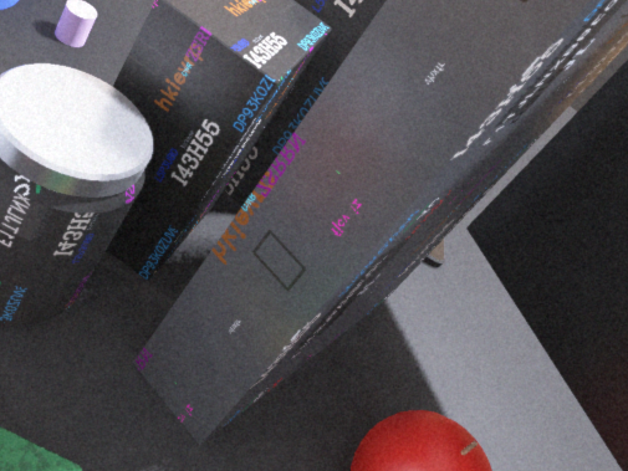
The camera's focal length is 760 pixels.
Now find how far the box seen at x=412, y=132 is from the cap seen at x=75, y=22. (in millimetres) Reply in plain English.
=> The distance is about 369 millimetres.
Now find how far point x=330, y=150 is from the jar seen at x=36, y=193. (in millimetres) Reply in plain English.
=> The distance is about 129 millimetres.
Now find how far point x=224, y=295 is from point x=117, y=210. (in millimetres) Reply in plain English.
=> The distance is about 64 millimetres.
Now find how far point x=29, y=424 is from point x=609, y=75. (in millimetres) Reply in plain English.
=> The distance is about 2191 millimetres.
Now find how far point x=250, y=64 is from point x=221, y=316. (in millimetres) Reply in plain English.
=> The distance is about 123 millimetres.
depth of the jar seen at x=36, y=193
(in millimetres) Reply in plain English.
=> I'd say 325 millimetres.
